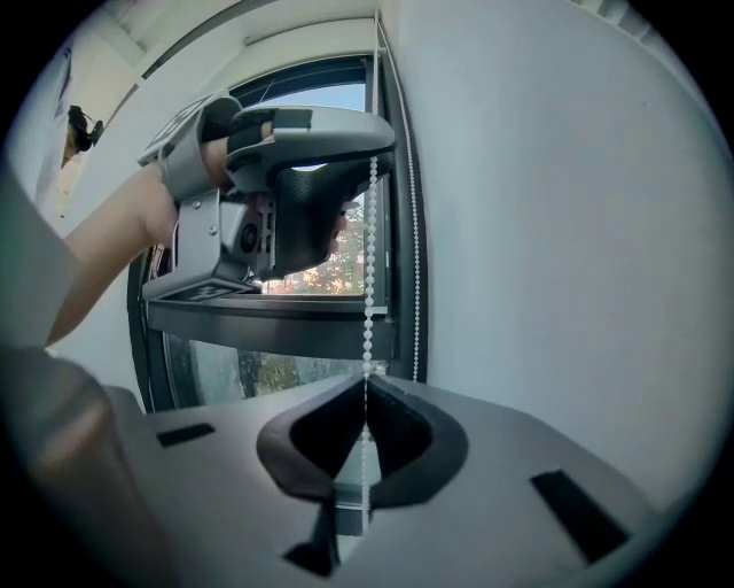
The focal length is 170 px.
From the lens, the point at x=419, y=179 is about 21 centimeters away.
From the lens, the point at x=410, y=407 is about 5 centimeters away.
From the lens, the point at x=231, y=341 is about 27 centimeters away.
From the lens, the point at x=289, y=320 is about 26 centimeters away.
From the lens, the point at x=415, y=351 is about 20 centimeters away.
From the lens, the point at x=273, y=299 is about 26 centimeters away.
